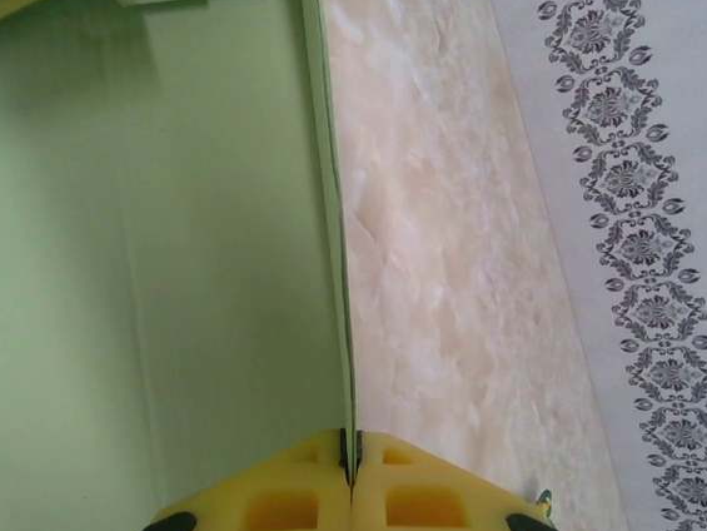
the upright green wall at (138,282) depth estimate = 15.7 cm.
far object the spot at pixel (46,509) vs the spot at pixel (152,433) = The spot at pixel (152,433).
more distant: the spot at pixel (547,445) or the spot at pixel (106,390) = The spot at pixel (547,445).
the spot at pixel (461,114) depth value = 34.9 cm.
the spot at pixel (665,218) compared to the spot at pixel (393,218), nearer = The spot at pixel (393,218).
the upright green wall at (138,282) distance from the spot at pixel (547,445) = 34.0 cm.
